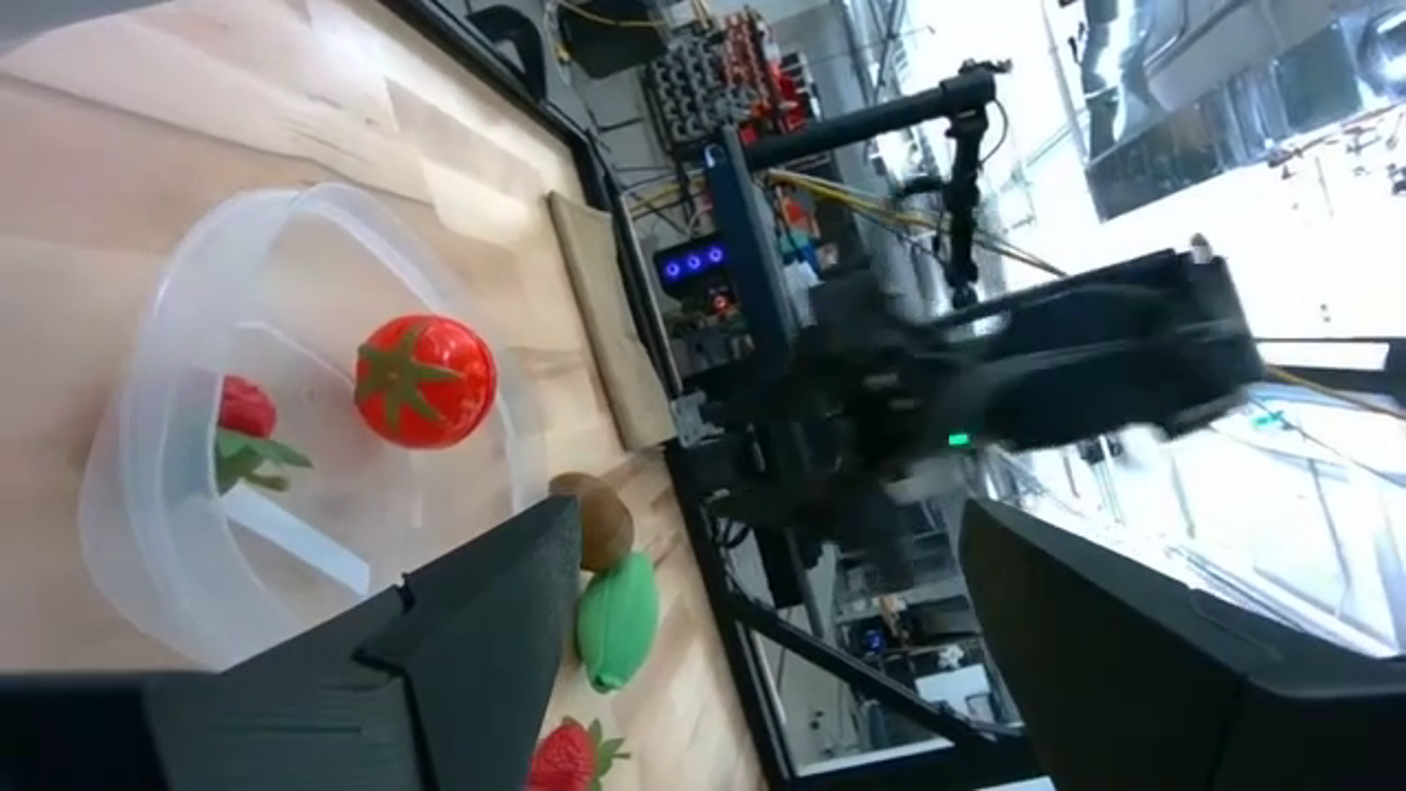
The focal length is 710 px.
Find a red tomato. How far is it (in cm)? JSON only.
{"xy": [425, 379], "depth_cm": 25.7}
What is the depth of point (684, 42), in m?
3.034
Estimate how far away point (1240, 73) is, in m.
2.896
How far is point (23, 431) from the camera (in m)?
0.171
